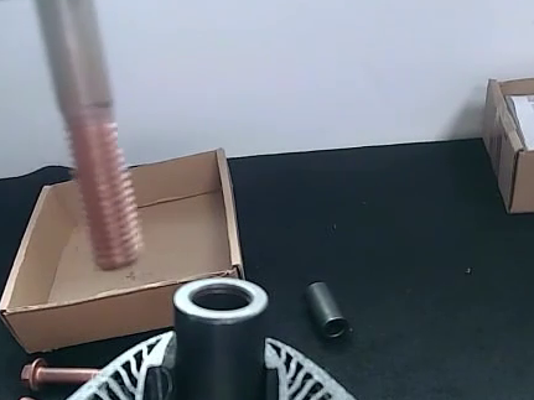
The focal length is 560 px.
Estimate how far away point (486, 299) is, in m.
0.349
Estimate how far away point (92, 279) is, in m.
0.438
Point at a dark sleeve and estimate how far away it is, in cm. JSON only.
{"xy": [221, 379], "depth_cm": 11.6}
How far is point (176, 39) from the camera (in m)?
0.481
